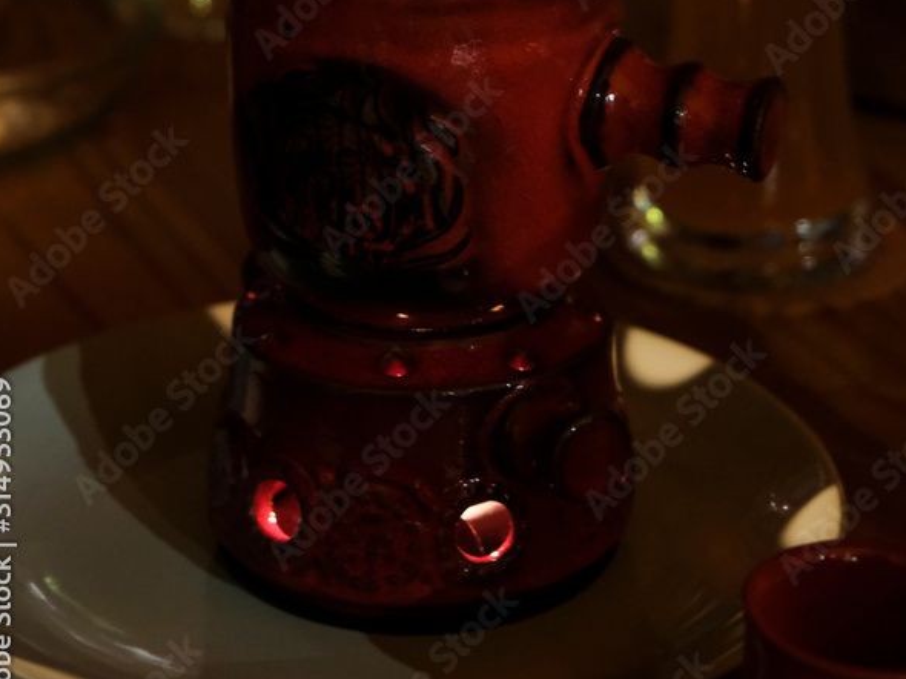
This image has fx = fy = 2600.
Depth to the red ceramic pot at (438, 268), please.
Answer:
54.5 cm
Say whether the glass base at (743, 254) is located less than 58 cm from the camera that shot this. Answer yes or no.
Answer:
No
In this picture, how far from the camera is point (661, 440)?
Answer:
61.2 cm
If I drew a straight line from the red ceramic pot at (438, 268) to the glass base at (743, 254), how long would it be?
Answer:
19.9 cm
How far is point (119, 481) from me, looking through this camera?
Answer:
59.5 cm
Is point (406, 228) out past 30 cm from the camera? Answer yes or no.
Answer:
Yes
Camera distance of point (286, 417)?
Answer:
56.4 cm
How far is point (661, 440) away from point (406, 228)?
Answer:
10.9 cm
